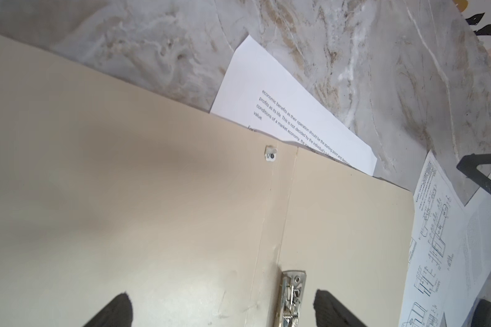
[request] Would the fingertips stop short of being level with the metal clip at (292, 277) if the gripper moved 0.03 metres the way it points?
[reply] yes
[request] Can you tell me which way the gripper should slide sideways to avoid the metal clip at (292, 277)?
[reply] left
